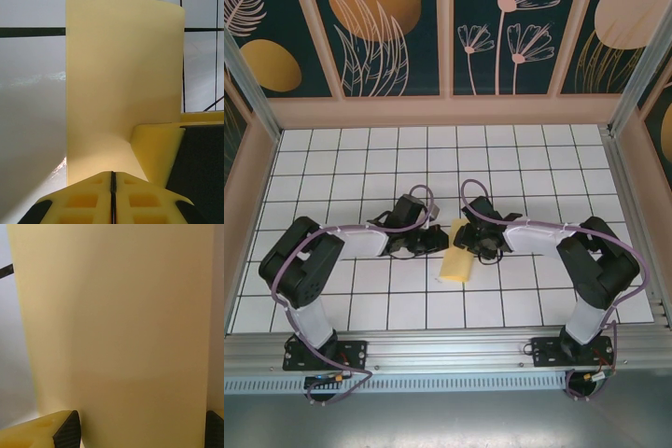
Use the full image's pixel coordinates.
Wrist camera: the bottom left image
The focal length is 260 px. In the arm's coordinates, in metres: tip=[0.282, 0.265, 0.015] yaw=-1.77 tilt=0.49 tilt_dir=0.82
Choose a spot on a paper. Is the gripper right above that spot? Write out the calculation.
Paper: at (119, 319)
Going straight down, the gripper lands at: (145, 421)
Offset right in the picture: about -0.009 m
Offset up in the picture: about 0.038 m
Picture right, in the arm's axes = (cos(yaw), sin(yaw)) = (cos(-1.77), sin(-1.77)) = (-0.198, -0.980)
Picture up, in the arm's axes = (-sin(yaw), cos(yaw)) = (0.980, -0.198)
Move = offset right * picture right + offset up * picture up = -0.009 * (-0.198, -0.980) + 0.038 * (0.980, -0.198) = (0.039, 0.001) m
Goal = tip + move = (0.282, 0.265) + (0.039, 0.001) = (0.321, 0.266) m
Distance to move = sqrt(0.039^2 + 0.001^2) = 0.039 m
Lined up (within 0.02 m)? 0.039 >= 0.02, so no
